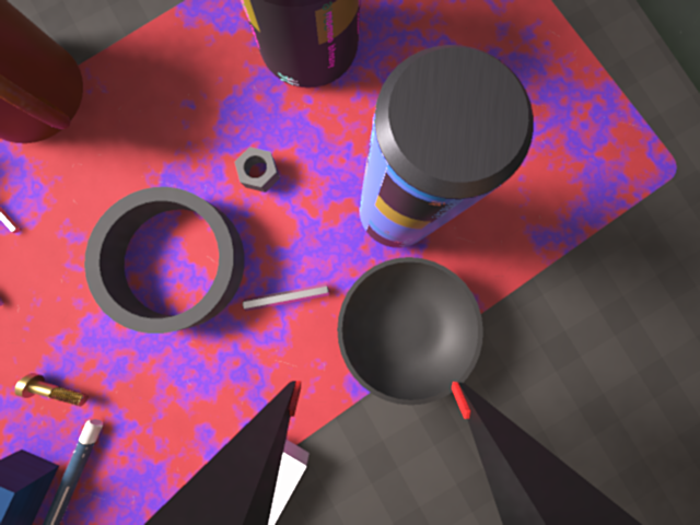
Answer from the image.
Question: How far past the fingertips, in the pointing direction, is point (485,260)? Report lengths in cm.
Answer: The axial distance from the jaws to point (485,260) is 8.8 cm.

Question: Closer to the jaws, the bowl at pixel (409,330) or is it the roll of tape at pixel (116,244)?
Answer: Comparing the bowl with the roll of tape, the fingertips are nearer to the bowl.

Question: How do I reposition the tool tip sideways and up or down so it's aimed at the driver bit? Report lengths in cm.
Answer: Lining the jaws up with the driver bit requires a translation of 5.9 cm to the left and 1.8 cm up.

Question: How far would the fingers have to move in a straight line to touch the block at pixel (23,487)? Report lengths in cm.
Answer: The block at pixel (23,487) is located 22.4 cm from the end effector's fingertips.

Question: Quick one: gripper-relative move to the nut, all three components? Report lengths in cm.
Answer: Your fingertips get to the nut if you move the hand 8.4 cm to the left, 10.7 cm up and 10.4 cm forward.

